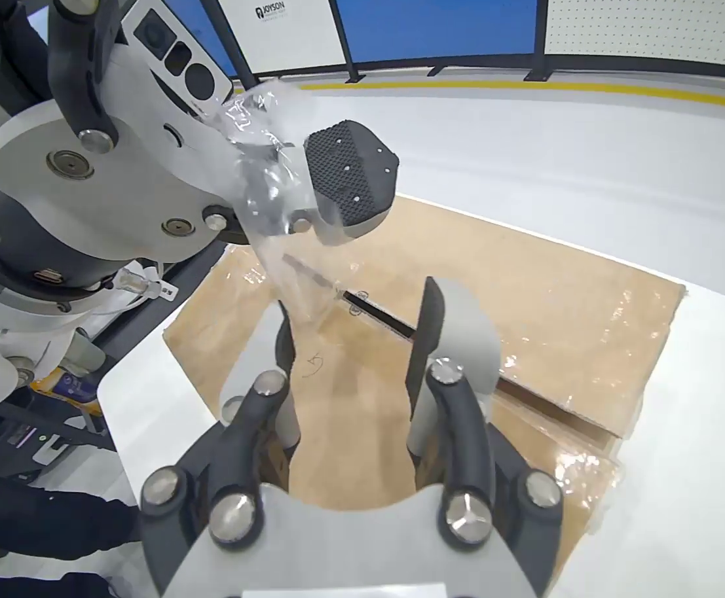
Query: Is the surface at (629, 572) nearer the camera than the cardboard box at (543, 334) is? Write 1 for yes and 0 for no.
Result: 0
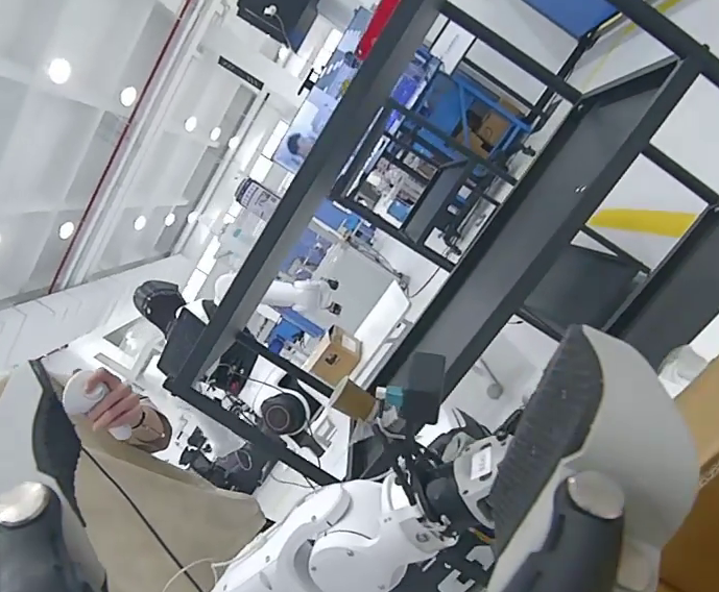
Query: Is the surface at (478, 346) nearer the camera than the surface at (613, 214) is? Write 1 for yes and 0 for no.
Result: 1
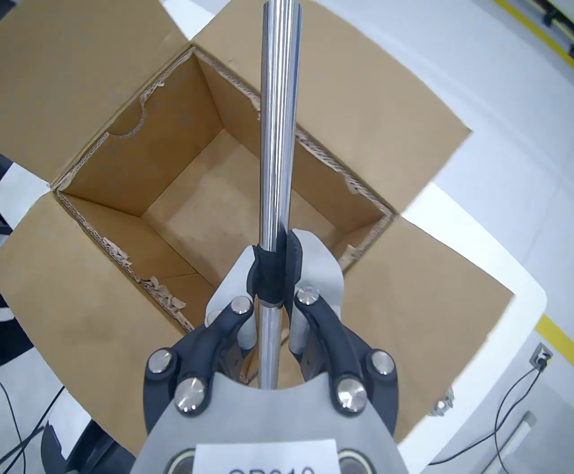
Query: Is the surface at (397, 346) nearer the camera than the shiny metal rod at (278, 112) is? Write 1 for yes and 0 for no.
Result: 0
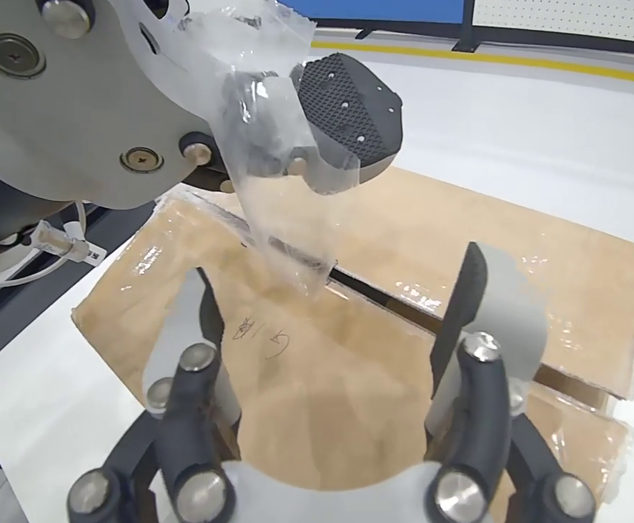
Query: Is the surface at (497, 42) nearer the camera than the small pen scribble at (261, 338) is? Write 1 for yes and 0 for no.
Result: 0
